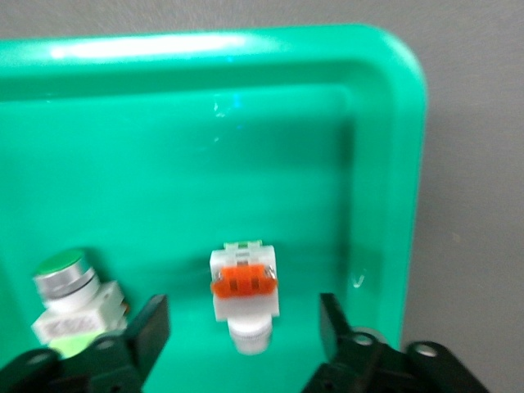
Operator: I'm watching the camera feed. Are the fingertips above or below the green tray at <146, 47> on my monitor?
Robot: Below.
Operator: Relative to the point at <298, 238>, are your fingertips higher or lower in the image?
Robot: Lower.
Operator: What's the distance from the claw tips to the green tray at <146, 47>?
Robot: Approximately 13.7 cm.
